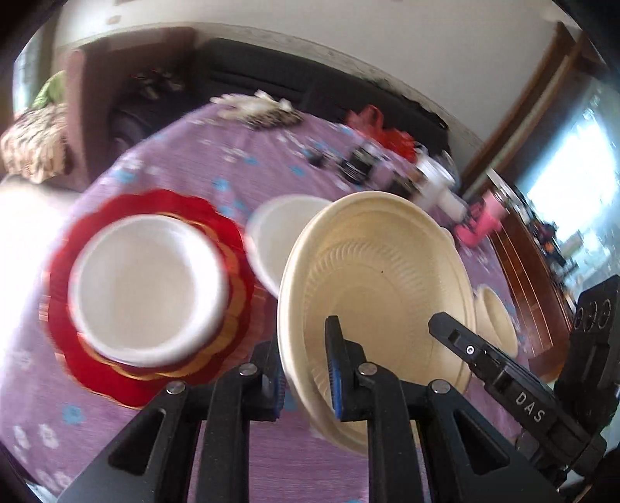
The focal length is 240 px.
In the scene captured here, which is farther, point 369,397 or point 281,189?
point 281,189

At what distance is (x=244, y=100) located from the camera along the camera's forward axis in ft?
1.539

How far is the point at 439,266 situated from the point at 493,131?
2.113m

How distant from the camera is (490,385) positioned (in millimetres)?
87

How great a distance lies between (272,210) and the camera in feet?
0.788

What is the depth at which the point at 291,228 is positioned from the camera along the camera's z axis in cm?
26.7

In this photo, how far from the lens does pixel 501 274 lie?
1.623ft

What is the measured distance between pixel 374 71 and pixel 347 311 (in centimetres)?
172.6

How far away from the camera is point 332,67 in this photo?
1.156 metres

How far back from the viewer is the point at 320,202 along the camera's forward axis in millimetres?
276

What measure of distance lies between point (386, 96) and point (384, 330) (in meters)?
1.532

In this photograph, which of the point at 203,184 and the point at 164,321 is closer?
the point at 164,321

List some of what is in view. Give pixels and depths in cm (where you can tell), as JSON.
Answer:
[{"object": "cream ribbed round plastic plate", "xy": [375, 286], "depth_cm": 15.6}, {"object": "white foam bowl", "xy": [148, 289], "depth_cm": 18.4}, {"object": "red scalloped paper plate", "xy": [69, 349]}, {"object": "purple flowered tablecloth", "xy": [240, 170], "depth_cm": 34.3}]

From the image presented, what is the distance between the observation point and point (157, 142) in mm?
302

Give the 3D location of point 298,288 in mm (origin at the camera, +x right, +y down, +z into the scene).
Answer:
(-4, 10, 88)

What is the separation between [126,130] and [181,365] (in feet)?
4.257

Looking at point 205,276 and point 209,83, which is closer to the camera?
point 205,276

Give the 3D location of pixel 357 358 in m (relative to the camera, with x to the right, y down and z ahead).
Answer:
(0.019, 0.040, 0.089)
